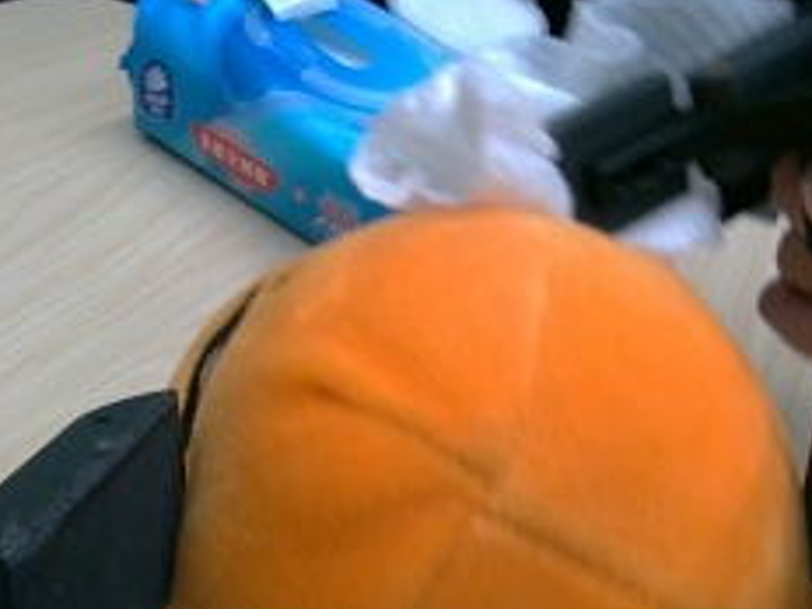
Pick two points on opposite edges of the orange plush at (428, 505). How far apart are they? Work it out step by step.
True size ≈ 7.3 cm
Edge pixels: (187, 505), (799, 505)
Size in the image = 799 − 187 = 612 px
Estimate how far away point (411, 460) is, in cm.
7.8
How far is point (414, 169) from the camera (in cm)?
13.0
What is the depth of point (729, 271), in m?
0.354
